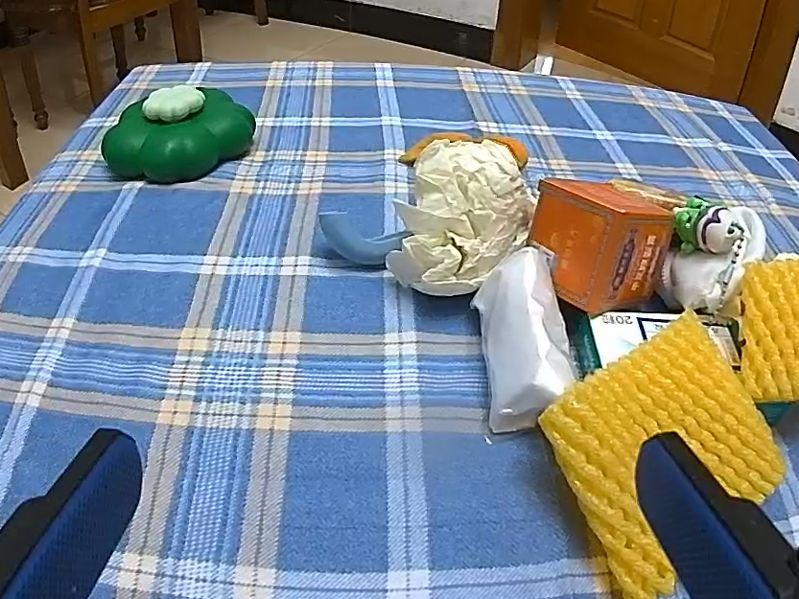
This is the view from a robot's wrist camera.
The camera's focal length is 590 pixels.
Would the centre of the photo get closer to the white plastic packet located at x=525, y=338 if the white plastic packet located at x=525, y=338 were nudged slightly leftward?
Yes.
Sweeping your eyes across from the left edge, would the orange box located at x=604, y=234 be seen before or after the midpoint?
After.
